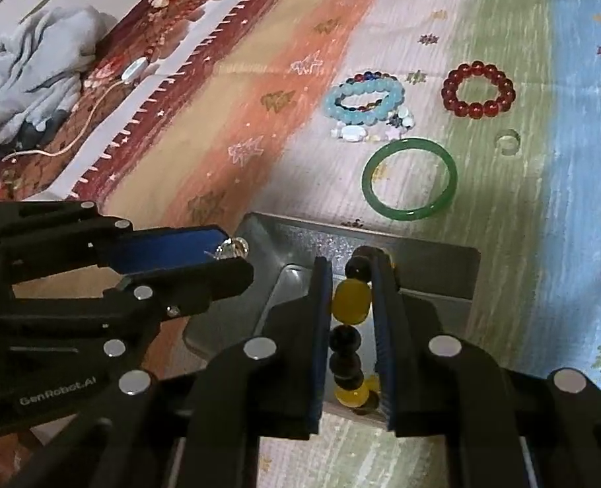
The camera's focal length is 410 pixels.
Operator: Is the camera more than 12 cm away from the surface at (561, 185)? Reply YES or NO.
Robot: YES
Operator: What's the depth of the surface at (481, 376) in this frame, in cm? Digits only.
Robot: 7.1
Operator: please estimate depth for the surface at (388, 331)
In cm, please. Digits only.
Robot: 8.8
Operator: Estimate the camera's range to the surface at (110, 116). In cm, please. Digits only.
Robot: 50.7
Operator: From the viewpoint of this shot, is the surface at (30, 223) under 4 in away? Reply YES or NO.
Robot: NO
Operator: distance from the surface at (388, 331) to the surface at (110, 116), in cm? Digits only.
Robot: 54.3
